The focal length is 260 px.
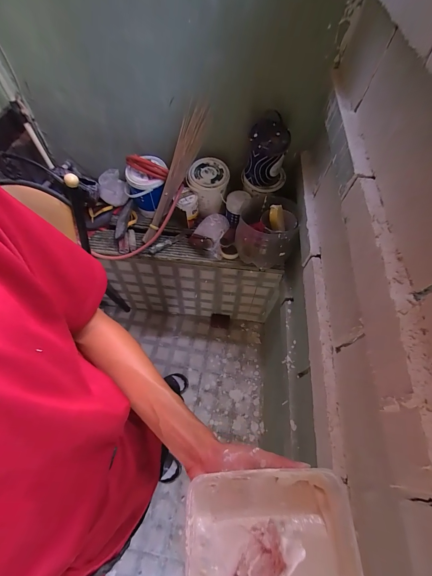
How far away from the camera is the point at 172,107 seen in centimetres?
101.3

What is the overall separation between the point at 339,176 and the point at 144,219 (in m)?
0.85

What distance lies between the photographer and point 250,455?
29.4 cm

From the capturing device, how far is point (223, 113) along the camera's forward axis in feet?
3.76

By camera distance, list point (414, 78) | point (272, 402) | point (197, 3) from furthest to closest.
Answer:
point (272, 402)
point (197, 3)
point (414, 78)

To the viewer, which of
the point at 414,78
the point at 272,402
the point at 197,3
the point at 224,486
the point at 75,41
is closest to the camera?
the point at 224,486

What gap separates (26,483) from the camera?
7.87 inches

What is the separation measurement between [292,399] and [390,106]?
2.685 ft

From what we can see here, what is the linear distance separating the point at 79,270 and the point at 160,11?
90.7 cm

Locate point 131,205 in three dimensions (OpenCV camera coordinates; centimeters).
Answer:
(-38.7, -36.8, 120.6)

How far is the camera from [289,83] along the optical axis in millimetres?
979

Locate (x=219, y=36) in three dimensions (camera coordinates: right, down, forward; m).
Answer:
(0.010, -0.740, 0.826)

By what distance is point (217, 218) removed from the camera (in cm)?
113.1

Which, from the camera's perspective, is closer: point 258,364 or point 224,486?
point 224,486

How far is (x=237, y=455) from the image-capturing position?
0.965ft

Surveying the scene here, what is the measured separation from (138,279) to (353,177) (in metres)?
0.98

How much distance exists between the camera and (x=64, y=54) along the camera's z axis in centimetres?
99.3

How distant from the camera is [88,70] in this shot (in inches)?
40.50

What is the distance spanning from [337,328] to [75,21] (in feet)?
4.23

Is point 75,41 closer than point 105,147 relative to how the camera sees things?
Yes

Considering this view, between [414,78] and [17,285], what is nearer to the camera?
[17,285]

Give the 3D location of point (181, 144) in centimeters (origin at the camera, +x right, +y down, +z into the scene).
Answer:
(-14.3, -57.3, 108.9)

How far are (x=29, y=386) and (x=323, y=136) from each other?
1.17m
